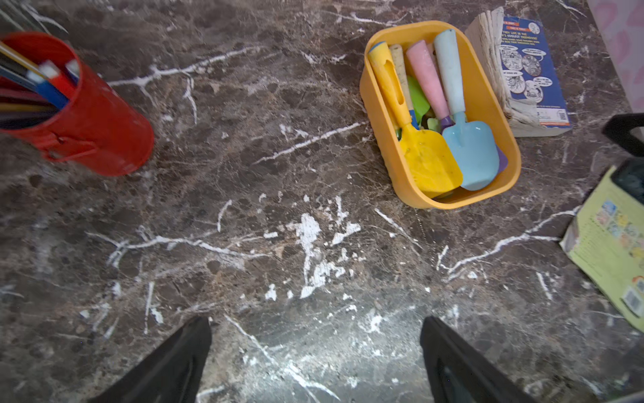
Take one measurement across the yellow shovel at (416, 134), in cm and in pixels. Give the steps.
Physical size: about 19.9 cm
Edges: (373, 46), (445, 192)
Apparent size = sqrt((445 - 373)^2 + (192 - 46)^2) = 163 px
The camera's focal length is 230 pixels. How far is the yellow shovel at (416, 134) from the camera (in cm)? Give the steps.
Depth = focal length * physical size / apparent size = 230 * 19.9 / 163 = 28.1 cm
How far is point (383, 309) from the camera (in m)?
0.302
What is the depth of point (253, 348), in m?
0.276
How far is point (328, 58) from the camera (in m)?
0.370
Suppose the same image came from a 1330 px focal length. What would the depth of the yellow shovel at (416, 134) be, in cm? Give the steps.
Depth = focal length * physical size / apparent size = 1330 * 19.9 / 163 = 162.4 cm
